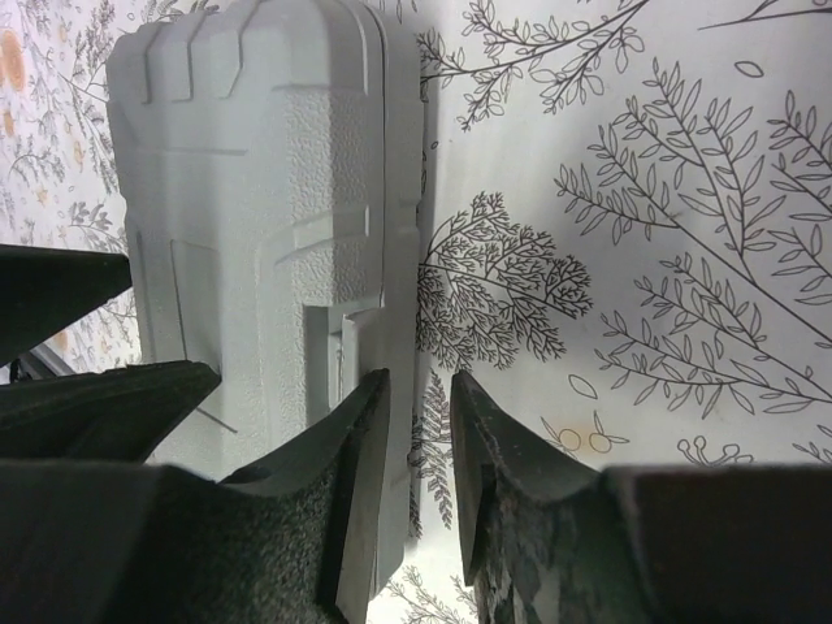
<question>Please say distance from gripper finger tip until the floral cloth at x=625, y=215. Answer in centimeters. Reply in plain English.</question>
<answer>7.2 centimeters from the fingertips.</answer>
